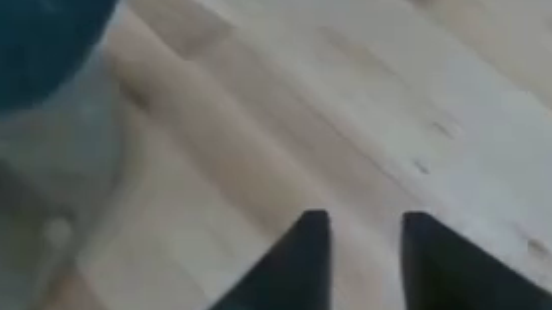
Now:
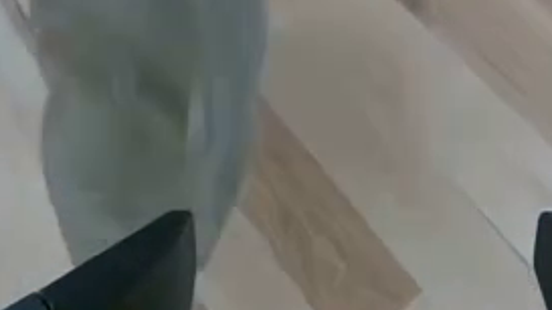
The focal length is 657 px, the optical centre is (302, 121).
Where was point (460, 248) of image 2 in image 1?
[168, 303]
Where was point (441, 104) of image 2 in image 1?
[160, 185]
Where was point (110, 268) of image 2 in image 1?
on the gripper
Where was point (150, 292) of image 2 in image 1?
on the gripper
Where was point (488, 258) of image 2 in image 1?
out of view
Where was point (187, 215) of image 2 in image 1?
on the gripper
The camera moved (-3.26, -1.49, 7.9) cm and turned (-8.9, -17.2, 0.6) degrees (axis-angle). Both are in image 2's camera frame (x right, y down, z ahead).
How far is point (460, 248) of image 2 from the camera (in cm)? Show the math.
In image 1: (168, 303)
Lens distortion: small
With the camera's turn undone = (168, 303) rotated by (8.9, 17.2, -0.6) degrees = (370, 195)
Disparity in x = 370 - 460 = -90 px
Pixels from centre = 370 - 302 = 68 px
Depth = (focal length * move right - pixels from centre * move ahead) / disparity = (657 * (-3.26) - 68 * 7.9) / (-90) = (-2141.82 - 537.2) / (-90) = -2679.02 / (-90) = 29.8 cm
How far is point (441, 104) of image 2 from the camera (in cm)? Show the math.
In image 1: (160, 185)
Lens distortion: small
With the camera's turn undone = (160, 185) rotated by (8.9, 17.2, -0.6) degrees = (360, 82)
Disparity in x = 360 - 441 = -81 px
Pixels from centre = 360 - 302 = 58 px
Depth = (focal length * move right - pixels from centre * move ahead) / disparity = (657 * (-3.26) - 58 * 7.9) / (-81) = (-2141.82 - 458.2) / (-81) = -2600.02 / (-81) = 32.1 cm
